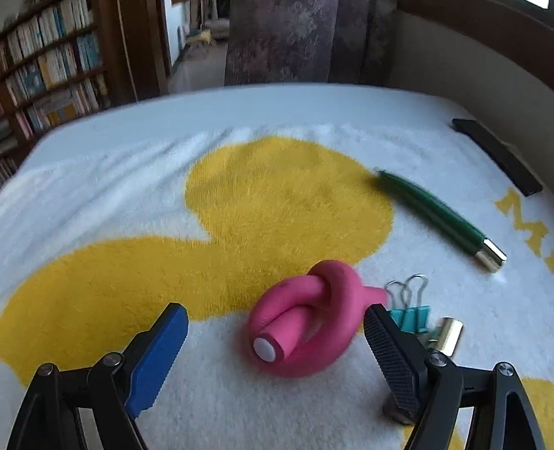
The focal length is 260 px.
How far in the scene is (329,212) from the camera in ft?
0.579

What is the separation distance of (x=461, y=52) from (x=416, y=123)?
34.7 cm

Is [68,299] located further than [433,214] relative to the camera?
No

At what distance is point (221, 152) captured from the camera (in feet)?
0.719

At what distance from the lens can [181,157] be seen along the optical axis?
0.705 ft

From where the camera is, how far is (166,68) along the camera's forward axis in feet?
6.549

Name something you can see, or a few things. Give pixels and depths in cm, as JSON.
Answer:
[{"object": "pink knotted toy", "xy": [310, 319], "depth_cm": 10.5}, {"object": "gold cap", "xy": [447, 333], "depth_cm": 10.4}, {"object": "green pen", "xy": [441, 217], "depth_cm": 16.4}, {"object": "teal binder clip", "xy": [413, 314], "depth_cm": 11.8}]

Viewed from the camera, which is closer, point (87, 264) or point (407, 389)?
point (407, 389)

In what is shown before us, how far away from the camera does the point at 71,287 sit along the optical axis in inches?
4.93

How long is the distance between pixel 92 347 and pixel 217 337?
7.4 centimetres

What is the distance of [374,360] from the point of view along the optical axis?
112mm

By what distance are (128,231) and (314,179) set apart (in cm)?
14.2

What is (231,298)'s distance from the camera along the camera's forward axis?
0.436 feet

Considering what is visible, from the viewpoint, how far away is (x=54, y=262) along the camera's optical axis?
0.440 ft

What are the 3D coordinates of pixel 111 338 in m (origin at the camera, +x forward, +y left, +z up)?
(0.111, 0.091, -0.061)

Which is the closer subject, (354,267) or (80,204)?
(354,267)

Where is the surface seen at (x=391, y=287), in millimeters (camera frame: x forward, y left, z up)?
(139, -68, -36)
